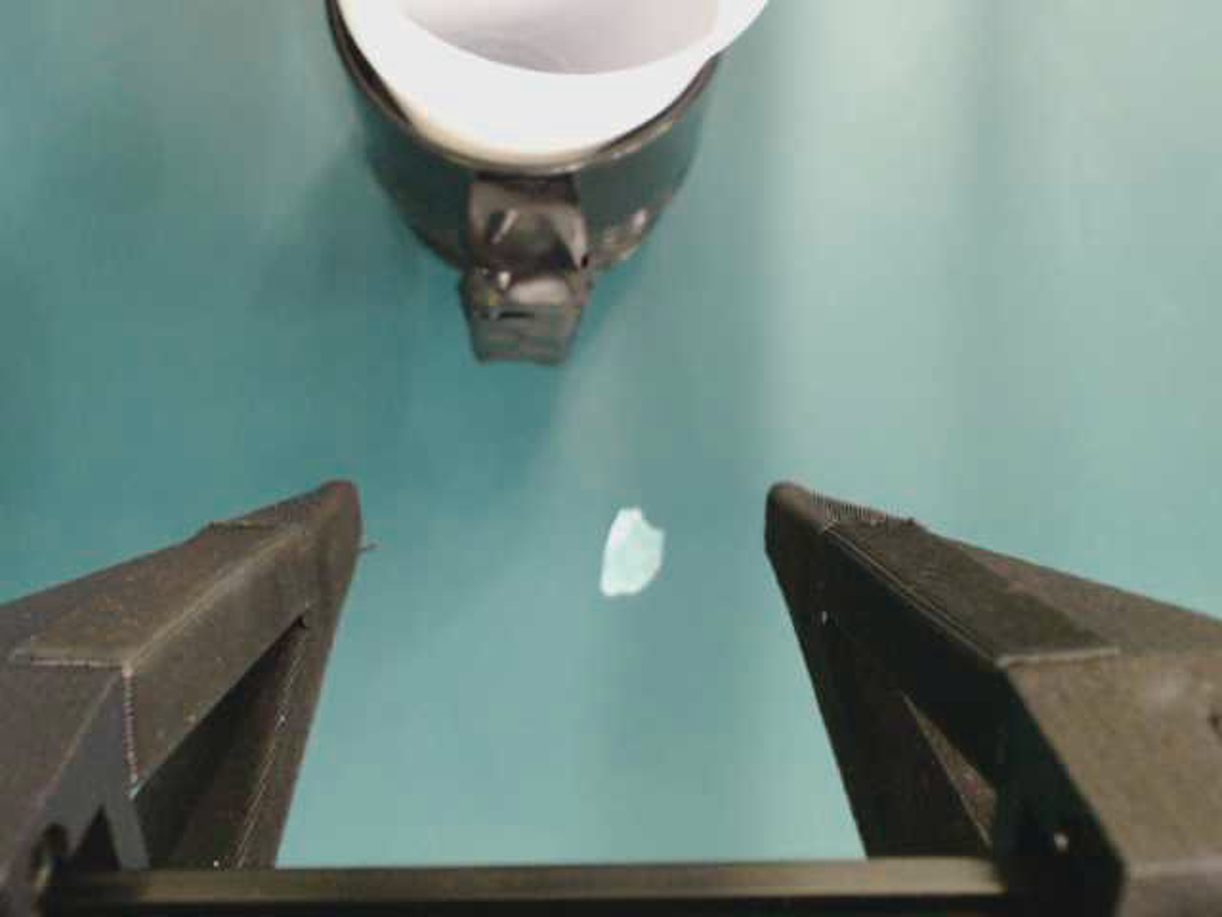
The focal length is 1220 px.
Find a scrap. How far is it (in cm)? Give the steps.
Position in the image: (631, 551)
Opposite edges: (628, 595), (637, 507)
Apparent span = √((637 - 628)² + (595 - 507)²) = 88 px
Real span ≈ 1.9 cm
Depth = focal length · real span / apparent span = 1220 · 1.9 / 88 = 26.3 cm
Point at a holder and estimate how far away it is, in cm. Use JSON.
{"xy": [526, 191], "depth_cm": 20.9}
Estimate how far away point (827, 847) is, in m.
0.248
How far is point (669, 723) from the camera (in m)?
0.252
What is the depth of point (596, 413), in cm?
26.5
